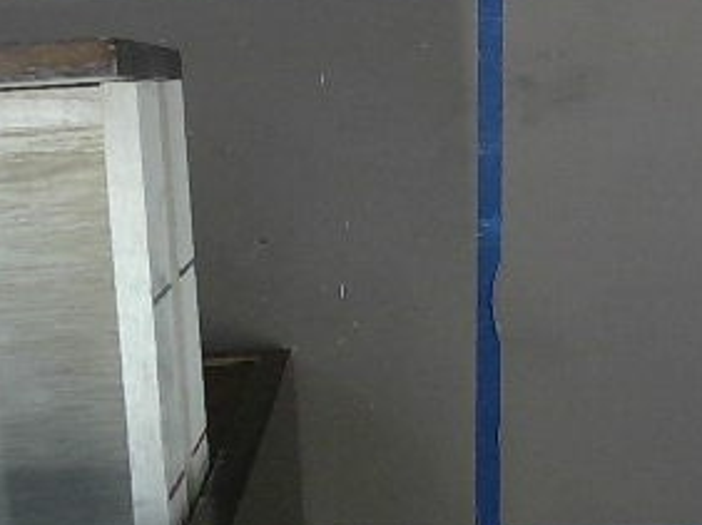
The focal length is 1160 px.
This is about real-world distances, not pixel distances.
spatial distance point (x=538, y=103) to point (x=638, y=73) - 4.1 cm
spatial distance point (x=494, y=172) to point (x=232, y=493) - 18.8 cm
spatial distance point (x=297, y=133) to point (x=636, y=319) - 15.7 cm
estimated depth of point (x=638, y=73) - 44.9 cm
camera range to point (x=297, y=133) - 45.9 cm
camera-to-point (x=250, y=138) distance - 46.0 cm
